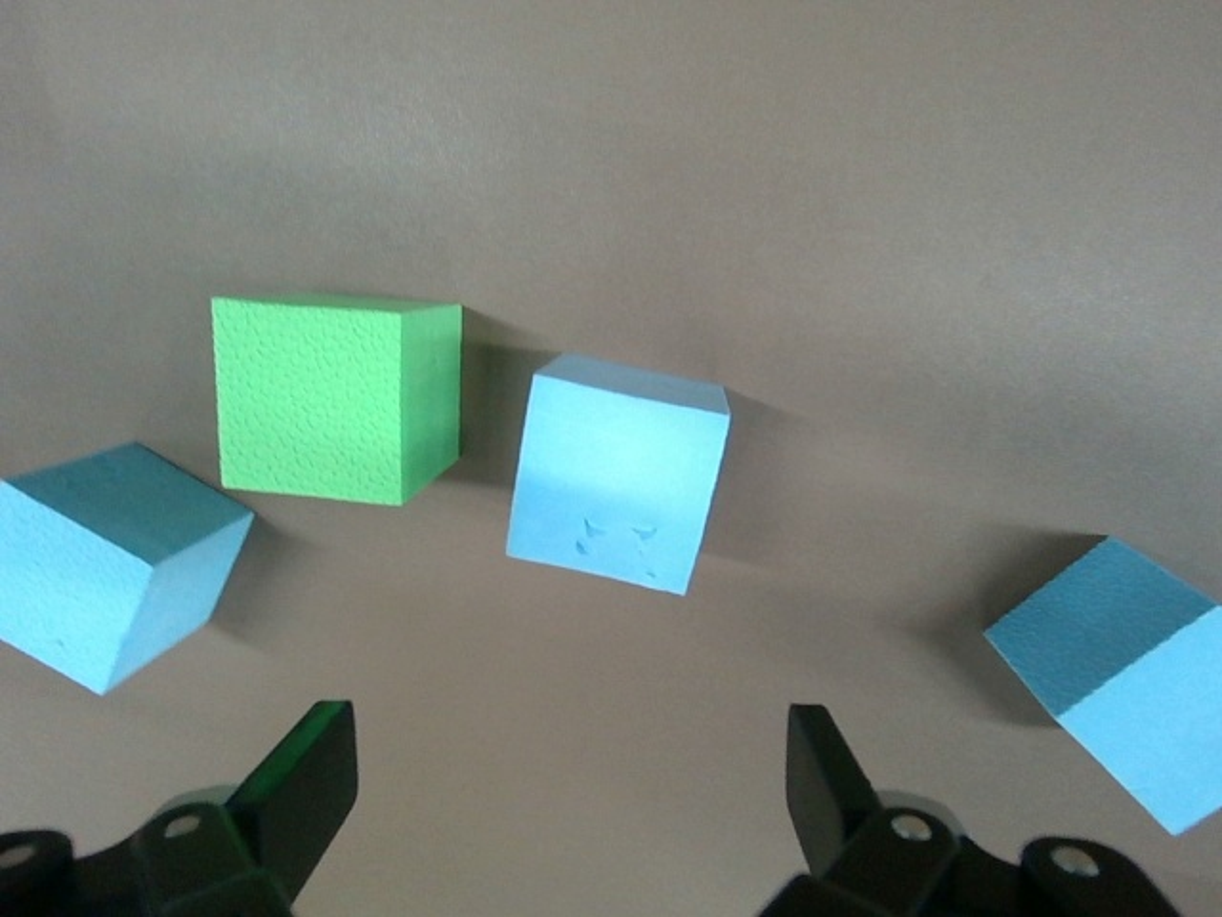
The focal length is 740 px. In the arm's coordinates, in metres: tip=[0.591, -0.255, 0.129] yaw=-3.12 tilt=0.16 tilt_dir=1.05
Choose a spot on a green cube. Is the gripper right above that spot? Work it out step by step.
Green cube: at (338, 400)
Going straight down, the gripper lands at: (619, 544)
Offset right in the image ≈ -0.080 m
Offset up in the image ≈ 0.068 m
Image right, in the arm's axes = (cos(yaw), sin(yaw)) = (cos(-3.12), sin(-3.12)) = (-1.000, -0.022)
Image up, in the arm's axes = (-sin(yaw), cos(yaw)) = (0.022, -1.000)
Move = offset right × image right + offset up × image up = -0.080 × (-1.000, -0.022) + 0.068 × (0.022, -1.000) = (0.081, -0.066) m
New position = tip + move = (0.591, -0.255) + (0.081, -0.066) = (0.672, -0.321) m
Distance to move = √(0.081² + (-0.066)²) = 0.104 m
Lined up (within 0.02 m)? 0.104 ≥ 0.02, so no
